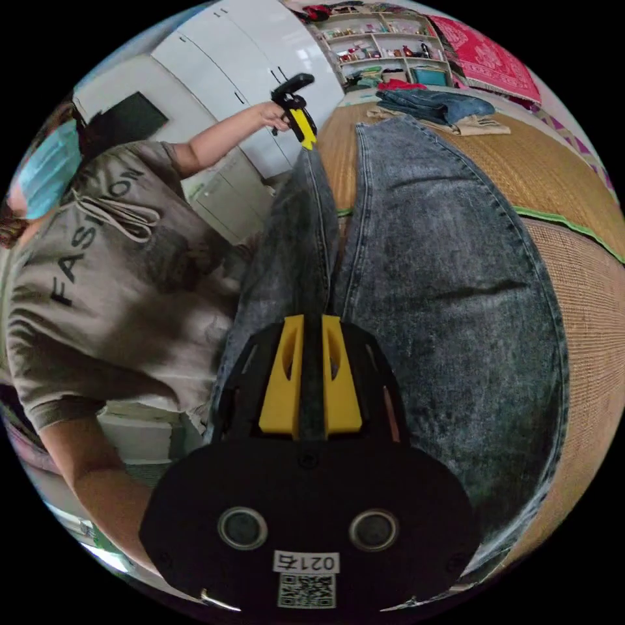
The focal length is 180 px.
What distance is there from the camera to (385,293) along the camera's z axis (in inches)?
8.27
